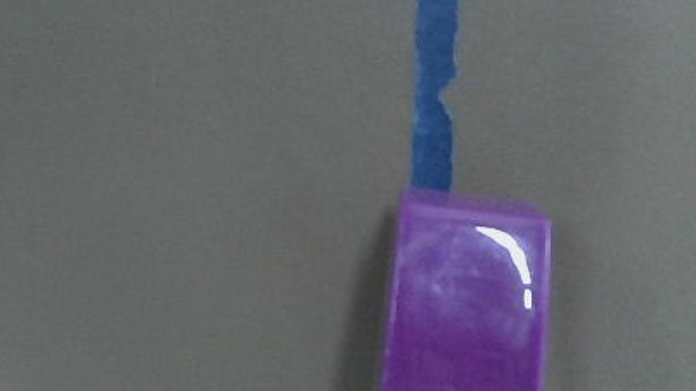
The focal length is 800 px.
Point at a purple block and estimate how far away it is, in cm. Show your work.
Pixel: (470, 272)
Endpoints: (391, 299), (548, 315)
Span in the image = √((548 - 391)² + (315 - 299)²) = 158 px
Physical span ≈ 3.3 cm
Distance from the camera = focal length × physical span / span in the image = 800 × 3.3 / 158 = 16.7 cm
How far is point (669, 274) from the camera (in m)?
0.189
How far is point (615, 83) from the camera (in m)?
0.187
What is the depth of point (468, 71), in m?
0.188
